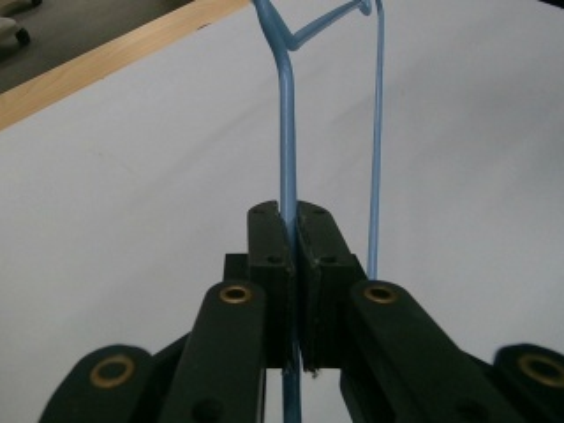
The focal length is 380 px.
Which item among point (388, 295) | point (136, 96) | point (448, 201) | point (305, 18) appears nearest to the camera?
point (388, 295)

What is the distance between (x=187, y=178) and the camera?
0.955ft

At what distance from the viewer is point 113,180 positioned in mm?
293

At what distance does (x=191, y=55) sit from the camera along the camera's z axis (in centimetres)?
38.2

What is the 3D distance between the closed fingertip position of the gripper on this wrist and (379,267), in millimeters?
148

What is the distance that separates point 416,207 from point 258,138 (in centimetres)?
13.2

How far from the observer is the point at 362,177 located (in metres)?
0.29

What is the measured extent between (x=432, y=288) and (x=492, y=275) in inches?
1.46

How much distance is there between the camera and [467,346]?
218mm

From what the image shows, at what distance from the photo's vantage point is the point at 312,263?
0.268 feet

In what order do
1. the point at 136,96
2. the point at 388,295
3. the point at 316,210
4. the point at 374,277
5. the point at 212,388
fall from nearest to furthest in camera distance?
the point at 212,388
the point at 388,295
the point at 316,210
the point at 374,277
the point at 136,96

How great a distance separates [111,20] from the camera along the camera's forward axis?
1.56m

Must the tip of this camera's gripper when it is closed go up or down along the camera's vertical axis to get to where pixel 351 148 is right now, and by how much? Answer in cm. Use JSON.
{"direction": "up", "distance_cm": 5.6}

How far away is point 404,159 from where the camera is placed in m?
0.30

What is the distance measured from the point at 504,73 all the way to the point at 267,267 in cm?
35.6

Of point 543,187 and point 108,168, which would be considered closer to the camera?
point 543,187

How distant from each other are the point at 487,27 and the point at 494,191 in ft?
0.67

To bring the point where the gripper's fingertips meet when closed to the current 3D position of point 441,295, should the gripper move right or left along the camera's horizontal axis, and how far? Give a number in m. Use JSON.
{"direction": "right", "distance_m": 0.094}

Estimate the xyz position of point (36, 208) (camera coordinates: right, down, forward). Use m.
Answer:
(-0.191, -0.002, 0.279)

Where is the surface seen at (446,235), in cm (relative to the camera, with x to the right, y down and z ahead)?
(10.6, 1.5, 25.8)

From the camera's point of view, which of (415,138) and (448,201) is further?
(415,138)

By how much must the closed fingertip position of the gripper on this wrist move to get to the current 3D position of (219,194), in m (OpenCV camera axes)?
(-0.046, -0.020, 0.168)

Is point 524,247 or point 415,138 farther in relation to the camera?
point 415,138

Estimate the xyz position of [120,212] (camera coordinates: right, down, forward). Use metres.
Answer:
(-0.120, 0.001, 0.275)

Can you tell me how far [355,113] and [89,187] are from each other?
0.738 feet

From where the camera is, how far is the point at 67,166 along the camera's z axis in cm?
30.2

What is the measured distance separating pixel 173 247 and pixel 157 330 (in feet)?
0.19
